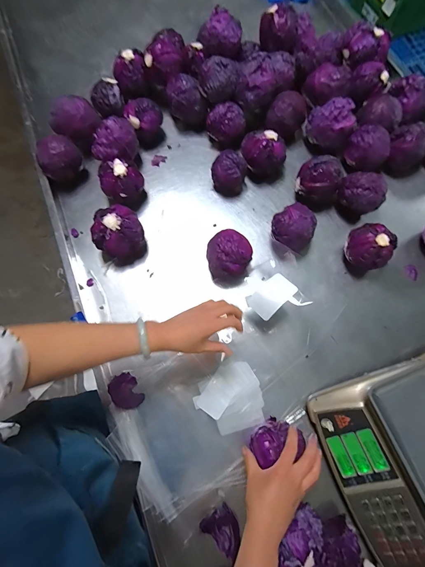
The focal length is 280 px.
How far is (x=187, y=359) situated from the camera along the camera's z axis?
63.0 centimetres

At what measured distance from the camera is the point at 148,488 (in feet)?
1.81

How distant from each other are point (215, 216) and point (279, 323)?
0.33 metres

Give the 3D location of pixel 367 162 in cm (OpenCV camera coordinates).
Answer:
(40.8, -31.9, 73.5)

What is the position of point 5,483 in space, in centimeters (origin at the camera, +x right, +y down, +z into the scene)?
(-16.7, 16.2, 22.5)

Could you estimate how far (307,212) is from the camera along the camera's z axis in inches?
25.41

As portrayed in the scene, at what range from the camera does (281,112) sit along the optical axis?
0.75m

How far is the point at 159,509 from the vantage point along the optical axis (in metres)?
0.54

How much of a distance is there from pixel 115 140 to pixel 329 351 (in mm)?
727

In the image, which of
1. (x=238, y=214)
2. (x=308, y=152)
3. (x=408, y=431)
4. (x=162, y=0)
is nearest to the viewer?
(x=408, y=431)

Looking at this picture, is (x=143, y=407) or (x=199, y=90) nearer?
(x=143, y=407)

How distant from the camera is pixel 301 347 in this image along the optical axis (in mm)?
645

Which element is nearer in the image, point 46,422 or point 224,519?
point 46,422

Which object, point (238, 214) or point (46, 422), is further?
point (238, 214)

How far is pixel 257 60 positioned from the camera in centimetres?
70.7

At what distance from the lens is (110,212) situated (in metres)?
0.64

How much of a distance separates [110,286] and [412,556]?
0.79 metres

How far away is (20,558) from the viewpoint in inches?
7.98

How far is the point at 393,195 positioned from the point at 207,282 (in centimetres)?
57.4

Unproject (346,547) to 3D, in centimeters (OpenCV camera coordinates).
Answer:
(24.9, 49.2, 51.9)

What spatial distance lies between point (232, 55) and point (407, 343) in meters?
0.90

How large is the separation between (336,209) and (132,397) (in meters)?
0.70

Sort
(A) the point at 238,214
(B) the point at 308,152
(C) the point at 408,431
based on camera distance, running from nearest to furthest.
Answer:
(C) the point at 408,431 < (A) the point at 238,214 < (B) the point at 308,152
